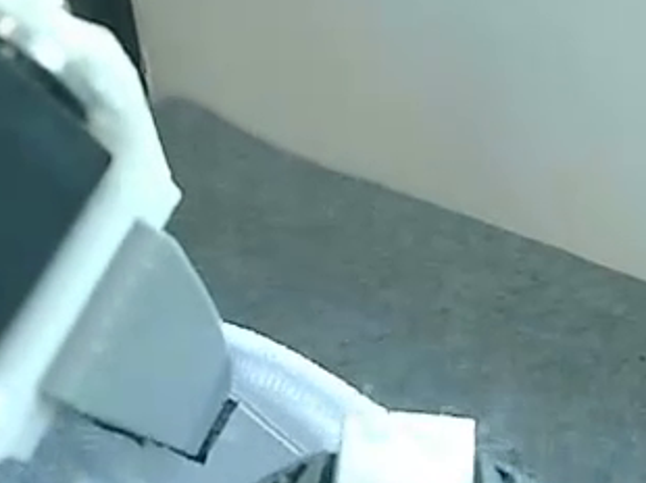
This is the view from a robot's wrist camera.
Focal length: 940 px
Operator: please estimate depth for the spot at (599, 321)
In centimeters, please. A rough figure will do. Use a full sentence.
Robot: Looking through the camera, the spot at (599, 321) is about 48 centimeters away.
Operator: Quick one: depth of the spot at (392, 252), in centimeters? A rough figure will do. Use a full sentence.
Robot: The spot at (392, 252) has a depth from the camera of 55 centimeters.
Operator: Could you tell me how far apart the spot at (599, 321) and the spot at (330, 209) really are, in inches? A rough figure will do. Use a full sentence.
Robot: The spot at (599, 321) and the spot at (330, 209) sit about 8 inches from each other.
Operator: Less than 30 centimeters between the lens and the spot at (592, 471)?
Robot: No
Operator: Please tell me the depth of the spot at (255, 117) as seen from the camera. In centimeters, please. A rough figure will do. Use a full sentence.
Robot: The spot at (255, 117) has a depth from the camera of 67 centimeters.
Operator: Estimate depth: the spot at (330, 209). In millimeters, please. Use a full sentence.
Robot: Measured from the camera, the spot at (330, 209) is 606 millimeters away.
